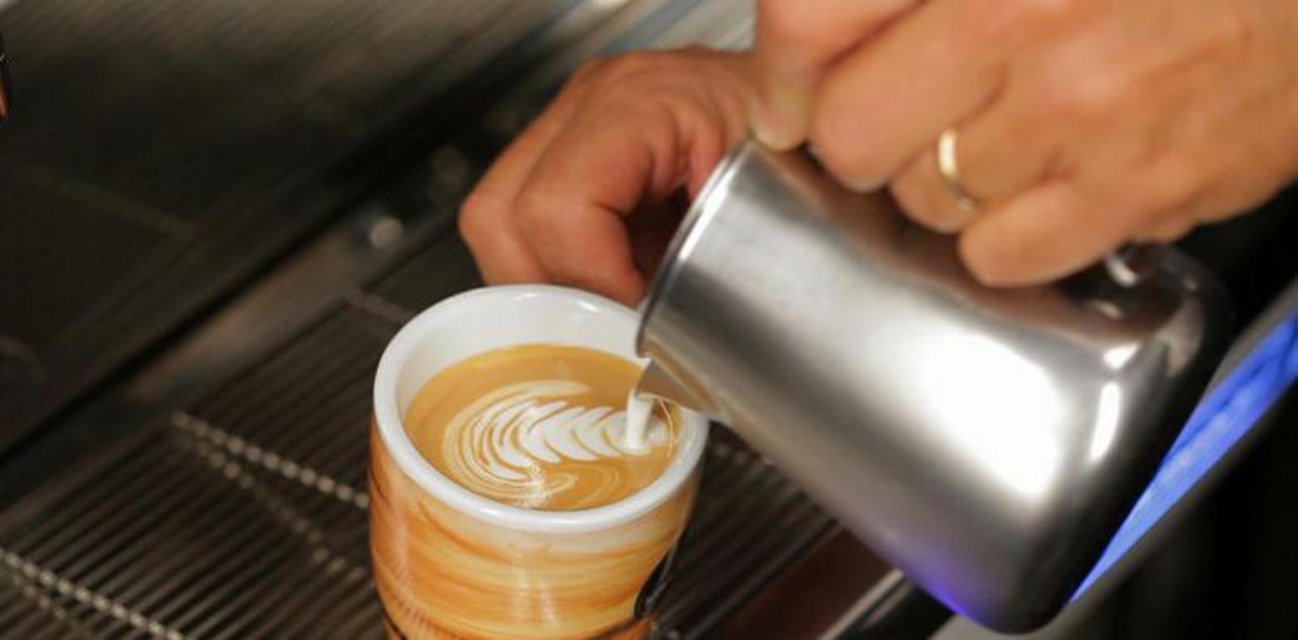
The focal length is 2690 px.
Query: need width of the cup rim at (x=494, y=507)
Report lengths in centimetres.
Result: 8.1 centimetres
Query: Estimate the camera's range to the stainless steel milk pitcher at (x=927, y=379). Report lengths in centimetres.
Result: 61.3 centimetres
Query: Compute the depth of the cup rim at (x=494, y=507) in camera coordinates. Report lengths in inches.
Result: 26.0 inches
